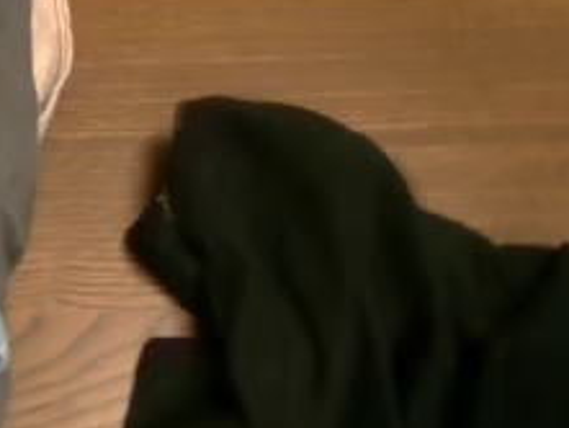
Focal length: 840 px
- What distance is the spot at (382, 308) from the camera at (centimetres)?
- 39.3 centimetres
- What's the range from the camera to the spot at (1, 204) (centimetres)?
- 31.8 centimetres
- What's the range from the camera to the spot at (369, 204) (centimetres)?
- 39.4 centimetres
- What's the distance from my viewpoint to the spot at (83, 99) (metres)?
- 0.419 metres
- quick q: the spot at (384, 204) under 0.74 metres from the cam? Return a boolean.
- true
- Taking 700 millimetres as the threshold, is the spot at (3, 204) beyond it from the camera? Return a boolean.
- false
